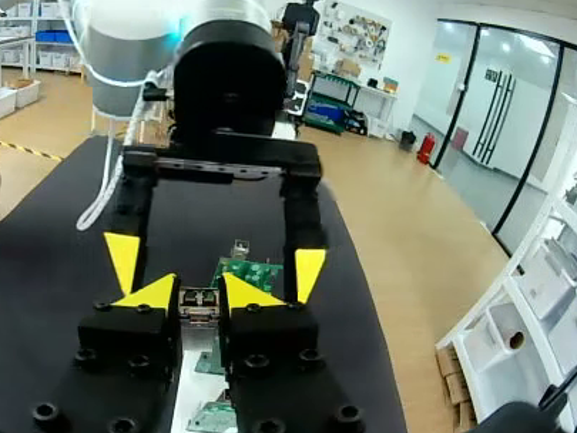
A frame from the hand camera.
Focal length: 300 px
What's the depth of the surface at x=389, y=110 in this frame? Roughly is fine. Answer: approx. 4.6 meters
What's the depth of the surface at x=331, y=309 in this frame? Roughly is fine. Answer: approx. 0.5 meters
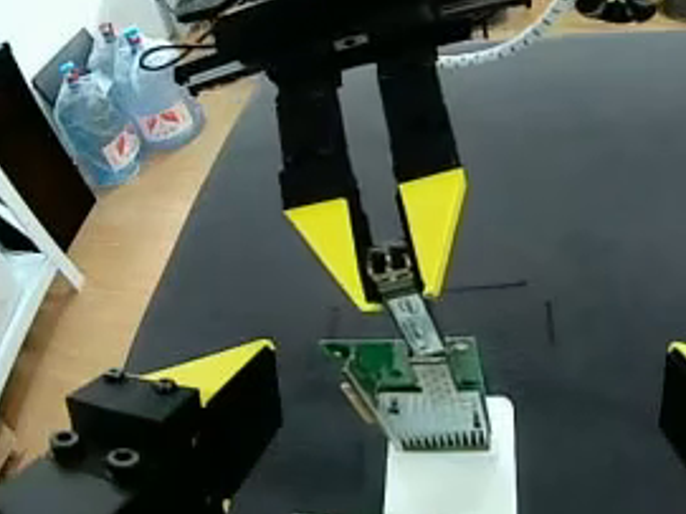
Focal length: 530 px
What's the depth of the module at pixel x=393, y=284 in this frame? Roughly is fine. Answer: approx. 0.2 meters
What's the depth of the surface at x=527, y=472 in this frame? Roughly is fine. Answer: approx. 0.3 meters
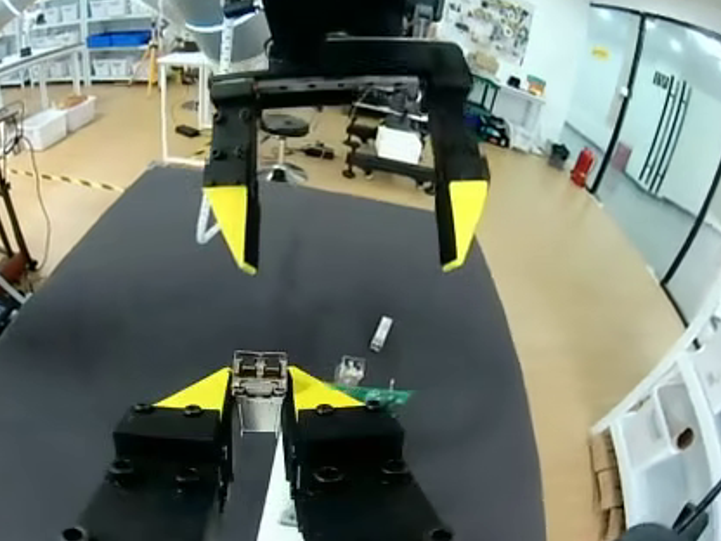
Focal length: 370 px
What's the depth of the surface at x=7, y=302 in this frame? Roughly is fine. Answer: approx. 0.7 meters
What's the depth of the surface at x=118, y=49 in this frame? Roughly is fine. Answer: approx. 3.0 meters
